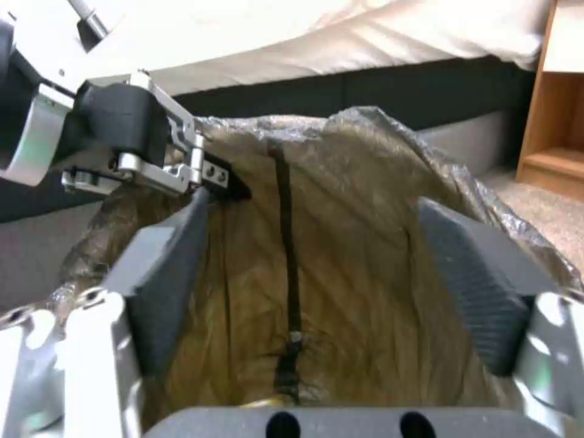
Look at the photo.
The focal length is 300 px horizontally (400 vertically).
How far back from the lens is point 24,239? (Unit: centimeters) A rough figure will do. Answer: about 49 cm
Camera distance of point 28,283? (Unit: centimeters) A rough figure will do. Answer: about 51 cm
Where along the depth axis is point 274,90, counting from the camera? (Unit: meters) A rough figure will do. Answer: about 0.60 m
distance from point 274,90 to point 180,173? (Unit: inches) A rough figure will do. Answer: about 17 in
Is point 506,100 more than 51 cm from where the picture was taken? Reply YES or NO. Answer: YES
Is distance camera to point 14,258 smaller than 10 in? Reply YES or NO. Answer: NO
